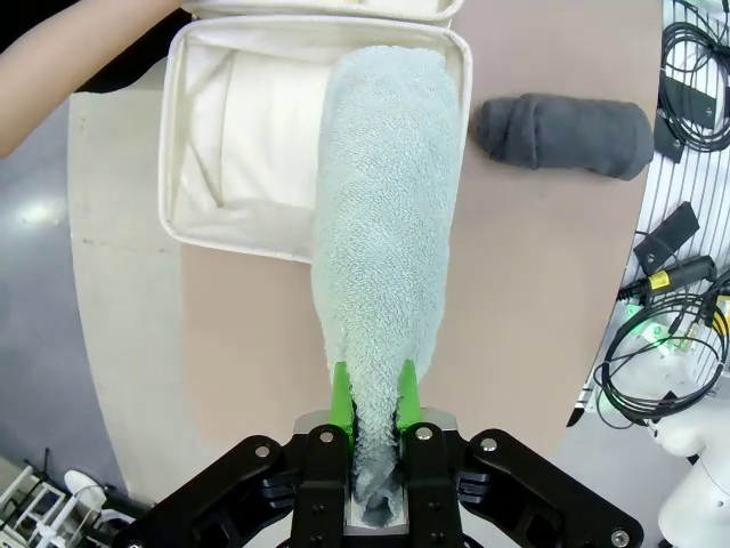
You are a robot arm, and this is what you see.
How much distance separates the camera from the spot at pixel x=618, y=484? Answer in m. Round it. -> Around 1.74 m.
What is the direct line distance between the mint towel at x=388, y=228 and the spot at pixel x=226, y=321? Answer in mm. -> Somewhere around 445 mm.
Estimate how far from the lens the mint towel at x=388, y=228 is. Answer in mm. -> Approximately 158 mm.
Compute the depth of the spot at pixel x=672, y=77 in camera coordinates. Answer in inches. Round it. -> Looks like 20 in.
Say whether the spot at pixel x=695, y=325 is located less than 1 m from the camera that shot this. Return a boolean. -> True
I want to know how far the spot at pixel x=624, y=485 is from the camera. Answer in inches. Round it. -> I'd say 68 in.
